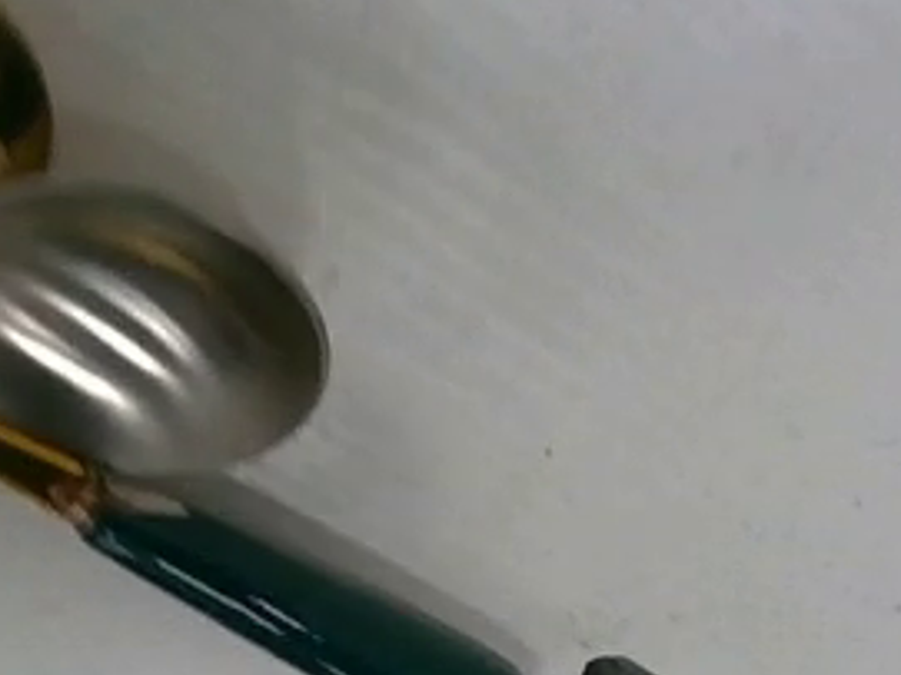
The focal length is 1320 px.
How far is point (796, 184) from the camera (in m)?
0.163
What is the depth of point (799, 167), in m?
0.162
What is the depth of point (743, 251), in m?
0.168
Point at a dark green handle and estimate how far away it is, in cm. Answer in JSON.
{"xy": [410, 666], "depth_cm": 19.3}
